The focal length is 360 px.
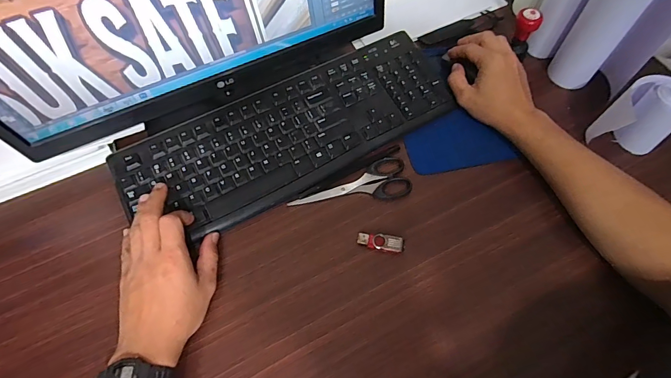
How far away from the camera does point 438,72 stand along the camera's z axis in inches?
20.38

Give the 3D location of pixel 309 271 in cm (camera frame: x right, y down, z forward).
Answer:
(-2.9, 9.6, 42.9)

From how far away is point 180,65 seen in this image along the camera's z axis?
40.6 centimetres

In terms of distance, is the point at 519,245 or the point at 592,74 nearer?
the point at 519,245

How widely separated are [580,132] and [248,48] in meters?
0.462

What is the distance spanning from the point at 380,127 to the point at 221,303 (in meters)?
0.287

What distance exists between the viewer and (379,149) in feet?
1.567

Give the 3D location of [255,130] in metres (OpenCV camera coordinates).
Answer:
(-0.102, -0.075, 0.478)

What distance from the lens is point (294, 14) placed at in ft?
1.367

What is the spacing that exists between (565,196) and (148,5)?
0.486m

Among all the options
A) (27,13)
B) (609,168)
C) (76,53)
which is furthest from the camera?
(609,168)

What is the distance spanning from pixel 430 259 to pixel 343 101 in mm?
236

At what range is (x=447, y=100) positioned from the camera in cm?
49.1

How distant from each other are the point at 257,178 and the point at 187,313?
16.8cm

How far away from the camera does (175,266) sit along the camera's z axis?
14.78 inches

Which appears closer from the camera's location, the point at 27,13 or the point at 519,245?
the point at 27,13

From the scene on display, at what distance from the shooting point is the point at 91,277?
45.0 centimetres

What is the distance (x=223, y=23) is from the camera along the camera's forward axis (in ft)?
1.274

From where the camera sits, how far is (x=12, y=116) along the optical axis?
37.3 centimetres

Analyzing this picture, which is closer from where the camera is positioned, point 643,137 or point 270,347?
point 270,347

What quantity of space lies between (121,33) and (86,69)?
51 mm

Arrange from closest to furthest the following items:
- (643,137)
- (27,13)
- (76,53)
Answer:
(27,13) < (76,53) < (643,137)

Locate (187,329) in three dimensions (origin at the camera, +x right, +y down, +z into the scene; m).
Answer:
(-0.147, 0.140, 0.376)
